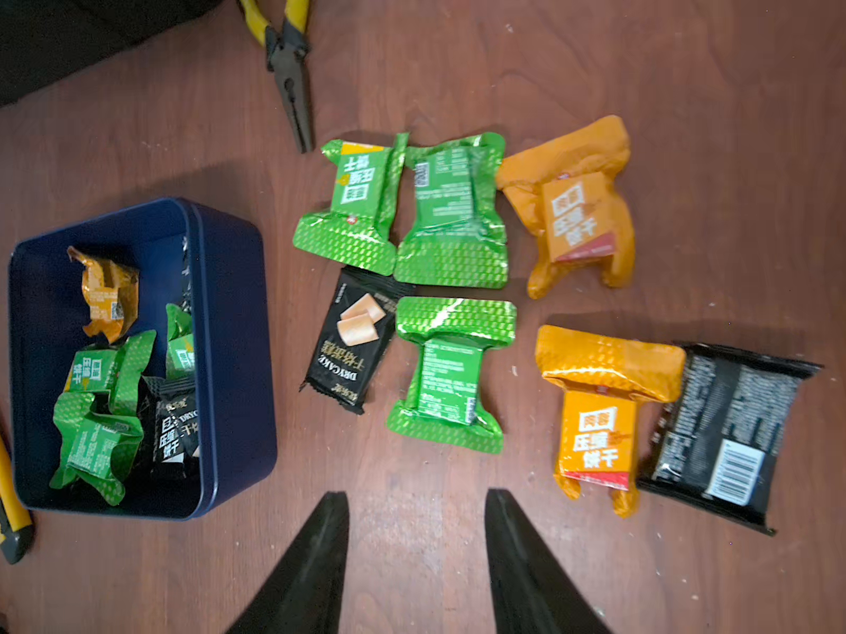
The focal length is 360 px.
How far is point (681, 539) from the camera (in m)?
0.181
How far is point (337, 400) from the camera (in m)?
0.226
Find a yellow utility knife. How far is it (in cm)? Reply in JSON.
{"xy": [11, 518], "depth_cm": 33.9}
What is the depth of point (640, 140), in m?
0.194
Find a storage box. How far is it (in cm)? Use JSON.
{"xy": [138, 236], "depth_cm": 28.9}
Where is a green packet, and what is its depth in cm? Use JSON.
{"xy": [455, 328], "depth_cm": 20.6}
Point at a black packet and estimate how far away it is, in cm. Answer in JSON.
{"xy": [719, 434], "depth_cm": 16.4}
